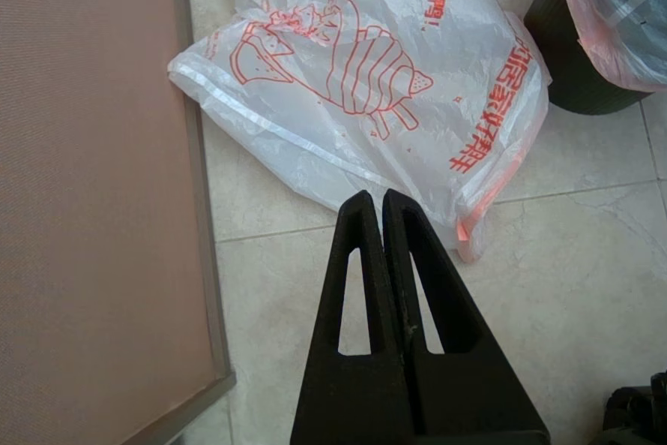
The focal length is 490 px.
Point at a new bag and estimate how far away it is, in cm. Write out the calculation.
Location: (369, 94)
Edge pixels: (232, 16), (528, 151)
Apparent size = √((528 − 232)² + (151 − 16)²) = 325 px
True size ≈ 39.9 cm
Depth = focal length × true size / apparent size = 490 × 39.9 / 325 = 60.2 cm
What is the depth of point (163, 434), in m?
0.44
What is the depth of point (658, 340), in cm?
64.5
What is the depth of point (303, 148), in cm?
62.7
